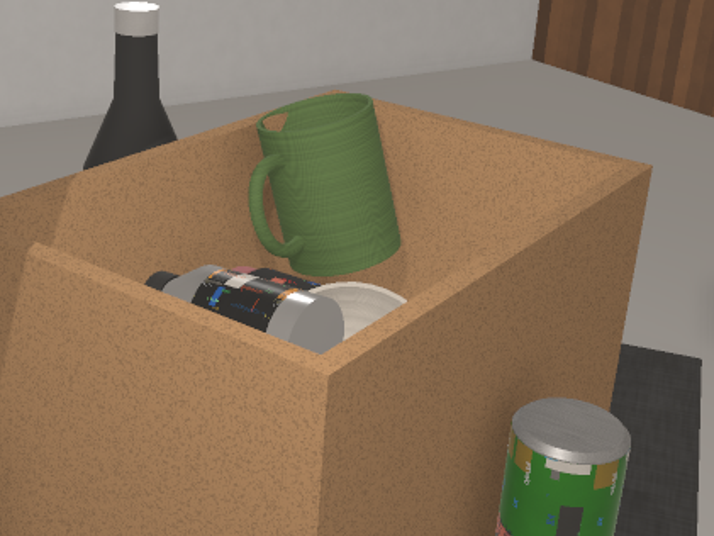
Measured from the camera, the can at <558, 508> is 640 mm away.
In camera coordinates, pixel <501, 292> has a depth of 617 mm.
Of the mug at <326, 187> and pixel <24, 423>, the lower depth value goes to pixel <24, 423>.
